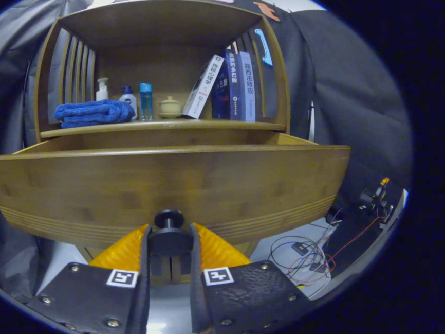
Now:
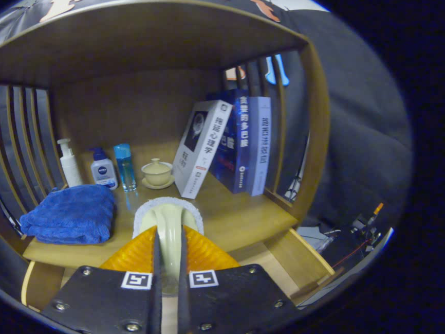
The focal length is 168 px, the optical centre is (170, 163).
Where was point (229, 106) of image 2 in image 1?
[222, 58]
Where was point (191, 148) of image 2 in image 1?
[197, 87]
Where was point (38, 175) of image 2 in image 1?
[78, 95]
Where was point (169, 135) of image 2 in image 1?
[183, 86]
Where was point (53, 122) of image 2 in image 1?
[95, 71]
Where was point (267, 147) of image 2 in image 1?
[252, 82]
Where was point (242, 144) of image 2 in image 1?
[233, 80]
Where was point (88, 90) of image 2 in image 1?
[125, 54]
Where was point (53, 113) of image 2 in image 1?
[96, 67]
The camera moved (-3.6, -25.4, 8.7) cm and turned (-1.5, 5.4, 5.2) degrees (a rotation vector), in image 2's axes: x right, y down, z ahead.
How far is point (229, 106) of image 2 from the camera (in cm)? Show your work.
In image 1: (222, 58)
Lens distortion: too large to triangulate
Depth: about 31.8 cm
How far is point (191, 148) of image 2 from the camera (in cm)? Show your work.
In image 1: (197, 87)
Lens distortion: too large to triangulate
Depth: about 39.2 cm
